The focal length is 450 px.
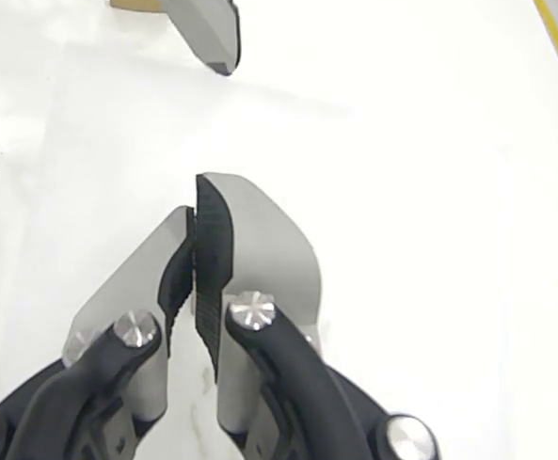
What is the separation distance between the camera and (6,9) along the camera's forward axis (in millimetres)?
228

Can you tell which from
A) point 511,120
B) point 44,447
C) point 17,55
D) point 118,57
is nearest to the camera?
point 44,447

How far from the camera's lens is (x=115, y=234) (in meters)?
0.200

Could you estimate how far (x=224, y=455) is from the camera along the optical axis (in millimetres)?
181

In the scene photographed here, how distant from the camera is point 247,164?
252 mm

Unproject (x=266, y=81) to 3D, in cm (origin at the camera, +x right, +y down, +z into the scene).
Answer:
(-0.6, -9.6, 28.8)

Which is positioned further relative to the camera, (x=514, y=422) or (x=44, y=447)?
(x=514, y=422)

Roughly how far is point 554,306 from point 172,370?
237 millimetres

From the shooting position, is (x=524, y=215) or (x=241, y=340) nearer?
(x=241, y=340)

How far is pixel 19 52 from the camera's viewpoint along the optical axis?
0.219m

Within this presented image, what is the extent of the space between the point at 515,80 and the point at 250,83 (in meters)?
0.248

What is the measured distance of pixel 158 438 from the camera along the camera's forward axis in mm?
173

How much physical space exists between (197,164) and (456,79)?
0.239 metres

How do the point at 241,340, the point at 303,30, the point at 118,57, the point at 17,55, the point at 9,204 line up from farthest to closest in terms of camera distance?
the point at 303,30 > the point at 118,57 > the point at 17,55 > the point at 9,204 > the point at 241,340

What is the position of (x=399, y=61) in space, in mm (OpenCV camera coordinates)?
(90, -127, 356)

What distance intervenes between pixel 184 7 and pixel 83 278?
0.120m

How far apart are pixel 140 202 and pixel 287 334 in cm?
15.1

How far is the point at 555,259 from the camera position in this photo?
326mm

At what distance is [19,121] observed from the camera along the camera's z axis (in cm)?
20.2

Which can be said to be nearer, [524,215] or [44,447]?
[44,447]

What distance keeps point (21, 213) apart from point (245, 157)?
123 millimetres

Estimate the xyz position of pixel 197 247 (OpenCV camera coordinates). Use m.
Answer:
(-0.020, 0.004, 0.115)

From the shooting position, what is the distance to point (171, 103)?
9.79 inches
